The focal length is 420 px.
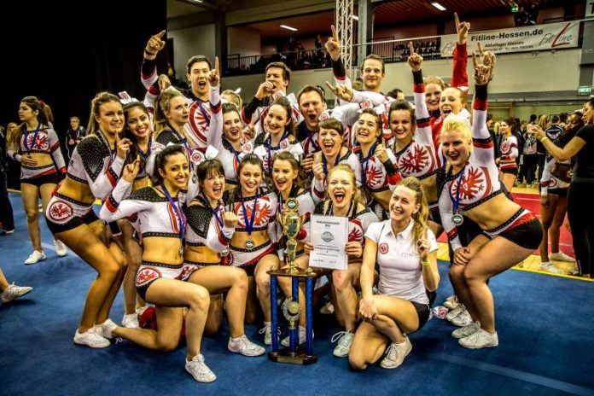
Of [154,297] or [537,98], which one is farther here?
[537,98]

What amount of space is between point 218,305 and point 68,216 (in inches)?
49.5

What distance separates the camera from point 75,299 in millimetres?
3947

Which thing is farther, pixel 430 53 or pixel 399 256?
pixel 430 53

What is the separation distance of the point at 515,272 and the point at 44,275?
508 cm

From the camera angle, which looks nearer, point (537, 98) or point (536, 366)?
point (536, 366)

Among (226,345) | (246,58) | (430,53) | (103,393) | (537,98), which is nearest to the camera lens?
(103,393)

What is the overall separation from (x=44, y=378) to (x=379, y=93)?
3.47 meters

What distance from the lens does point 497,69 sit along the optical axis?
1334 centimetres

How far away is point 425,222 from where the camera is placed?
9.09 ft

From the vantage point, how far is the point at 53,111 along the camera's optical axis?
29.6 ft

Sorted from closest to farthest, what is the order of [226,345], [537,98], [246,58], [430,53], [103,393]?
[103,393], [226,345], [537,98], [430,53], [246,58]

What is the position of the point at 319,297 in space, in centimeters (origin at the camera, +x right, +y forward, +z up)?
(19, 353, -83)

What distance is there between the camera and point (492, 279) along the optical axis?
431cm

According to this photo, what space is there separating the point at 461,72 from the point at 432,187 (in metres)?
1.16

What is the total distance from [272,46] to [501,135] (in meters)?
19.0

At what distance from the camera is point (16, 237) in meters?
6.06

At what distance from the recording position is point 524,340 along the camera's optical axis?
3127mm

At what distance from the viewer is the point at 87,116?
360 inches

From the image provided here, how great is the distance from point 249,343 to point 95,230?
1387 mm

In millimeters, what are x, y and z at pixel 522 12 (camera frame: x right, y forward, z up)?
(7335, 13680, 6031)

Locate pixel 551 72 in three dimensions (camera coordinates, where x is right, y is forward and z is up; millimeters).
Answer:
(7583, 12531, 3722)

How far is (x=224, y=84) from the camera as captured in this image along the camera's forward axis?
18.2 meters
